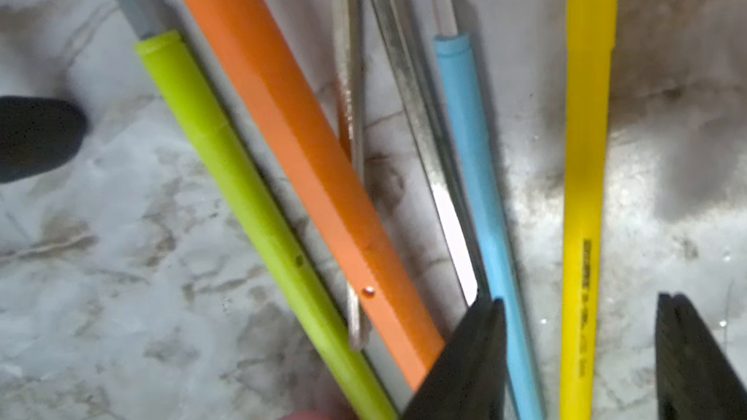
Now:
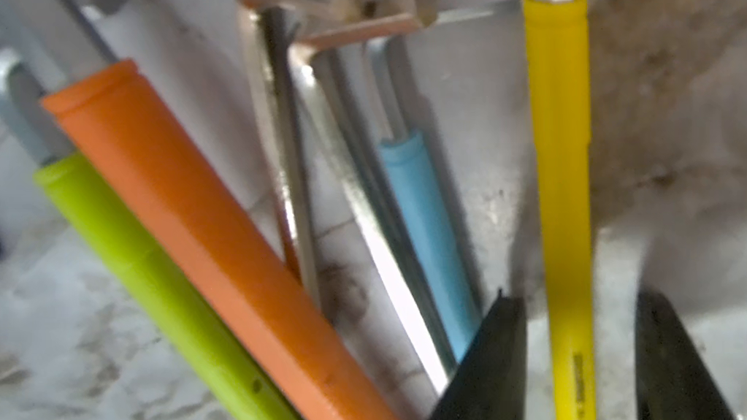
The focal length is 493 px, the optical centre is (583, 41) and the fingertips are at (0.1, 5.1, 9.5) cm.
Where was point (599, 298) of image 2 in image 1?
[609, 199]
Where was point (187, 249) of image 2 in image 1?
[265, 111]
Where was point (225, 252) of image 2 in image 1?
[296, 118]
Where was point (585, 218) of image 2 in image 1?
[603, 120]
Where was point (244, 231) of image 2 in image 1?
[313, 103]
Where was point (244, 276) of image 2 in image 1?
[309, 142]
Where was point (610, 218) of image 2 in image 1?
[623, 125]
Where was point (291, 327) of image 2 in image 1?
[343, 194]
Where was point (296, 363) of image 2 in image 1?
[344, 226]
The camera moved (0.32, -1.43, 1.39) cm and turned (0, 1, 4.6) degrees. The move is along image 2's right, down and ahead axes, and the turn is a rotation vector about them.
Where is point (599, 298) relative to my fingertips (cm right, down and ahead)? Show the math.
Same point in image 1: (609, 199)
Lens distortion: small
With the camera's turn undone = (609, 199) rotated by (0, -1, -4.6) degrees = (613, 197)
Parallax in y = 197 - 298 = -101 px
Pixels from centre = 197 - 41 = 156 px
Depth = (focal length * move down - pixels from centre * move ahead) / parallax = (493 * (-1.43) - 156 * 1.39) / (-101) = (-704.99 - 216.84) / (-101) = -921.83 / (-101) = 9.1 cm
Right of the camera ≈ 0.3 cm
Down from the camera ≈ 4.4 cm
Offset = (right, down, depth) - fingertips = (0.3, 4.4, 9.1) - (0.1, 5.1, 9.5) = (0.2, -0.7, -0.4) cm
Between the fingers? yes
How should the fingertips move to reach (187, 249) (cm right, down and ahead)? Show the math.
Same point in image 1: (265, 111)
Lens distortion: small
With the camera's turn undone = (265, 111) rotated by (0, -1, -4.6) degrees = (259, 138)
Parallax in y = 138 - 249 = -111 px
Pixels from centre = 138 - 41 = 97 px
Depth = (focal length * move down - pixels from centre * move ahead) / parallax = (493 * (-1.43) - 97 * 1.39) / (-111) = (-704.99 - 134.83) / (-111) = -839.82 / (-111) = 7.6 cm
Right of the camera ≈ -6.1 cm
Down from the camera ≈ 3.0 cm
Offset = (right, down, depth) - fingertips = (-6.1, 3.0, 7.6) - (0.1, 5.1, 9.5) = (-6.2, -2.1, -1.9) cm
Between the fingers? no
